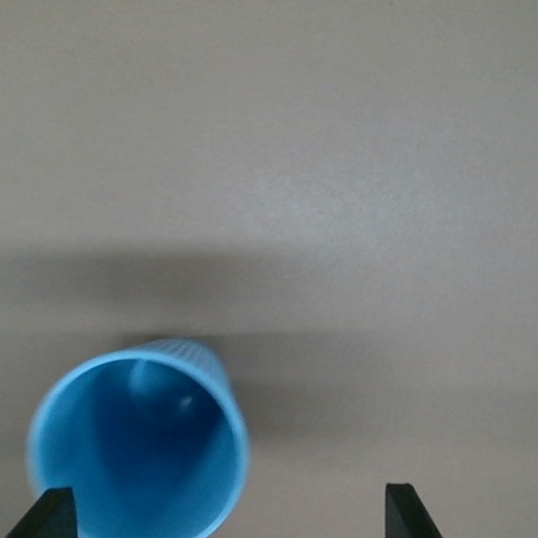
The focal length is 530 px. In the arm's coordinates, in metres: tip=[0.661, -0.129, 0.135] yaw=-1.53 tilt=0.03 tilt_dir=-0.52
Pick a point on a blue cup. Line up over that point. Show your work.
Blue cup: pixel (140, 429)
Going straight down, the gripper lands at: (240, 386)
Offset right in the image: about -0.055 m
Offset up in the image: about -0.021 m
Image right, in the arm's axes = (cos(yaw), sin(yaw)) = (cos(-1.53), sin(-1.53)) = (0.041, -0.999)
Image up, in the arm's axes = (-sin(yaw), cos(yaw)) = (0.999, 0.041)
Move = offset right * image right + offset up * image up = -0.055 * (0.041, -0.999) + (-0.021) * (0.999, 0.041) = (-0.023, 0.054) m
Goal = tip + move = (0.661, -0.129) + (-0.023, 0.054) = (0.638, -0.075) m
Distance to move = sqrt((-0.023)^2 + 0.054^2) = 0.059 m
Lined up before the move (within 0.02 m)? 0.059 >= 0.02, so no
